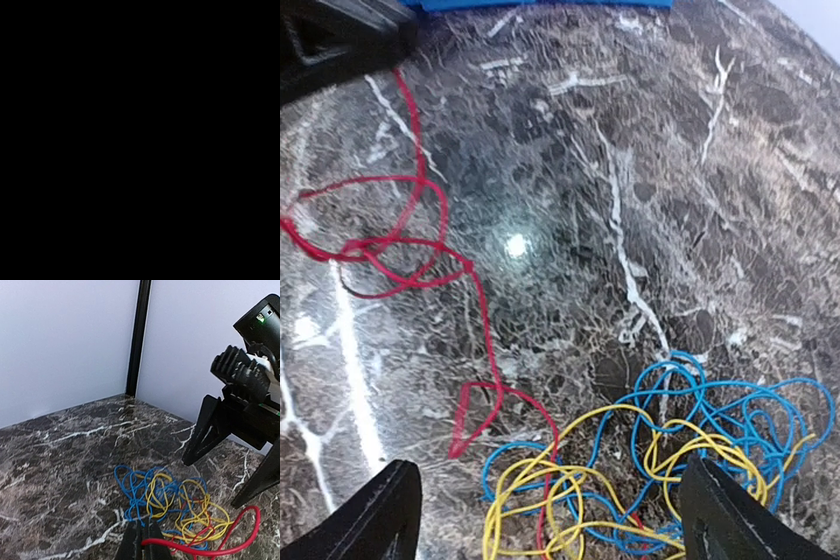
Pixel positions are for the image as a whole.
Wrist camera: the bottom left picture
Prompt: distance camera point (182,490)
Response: 0.341 m

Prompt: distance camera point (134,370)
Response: 0.774 m

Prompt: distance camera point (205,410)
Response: 0.216 m

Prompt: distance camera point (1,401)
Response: 0.437 m

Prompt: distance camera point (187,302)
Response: 0.579 m

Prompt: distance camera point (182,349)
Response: 0.643 m

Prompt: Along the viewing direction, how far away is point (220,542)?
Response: 0.246 m

